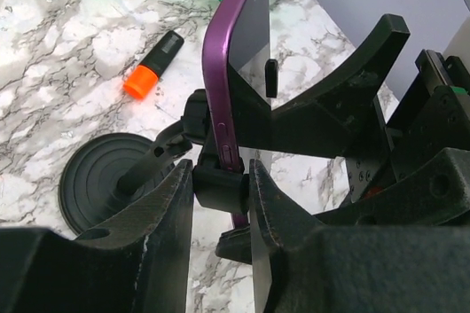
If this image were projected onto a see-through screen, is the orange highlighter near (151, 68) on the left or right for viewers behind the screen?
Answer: right
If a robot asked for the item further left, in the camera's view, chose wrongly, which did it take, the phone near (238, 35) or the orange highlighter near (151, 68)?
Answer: the phone
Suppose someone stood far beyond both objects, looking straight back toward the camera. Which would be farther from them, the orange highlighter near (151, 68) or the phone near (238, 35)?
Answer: the phone
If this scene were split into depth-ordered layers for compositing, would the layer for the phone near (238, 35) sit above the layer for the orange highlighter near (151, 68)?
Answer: yes
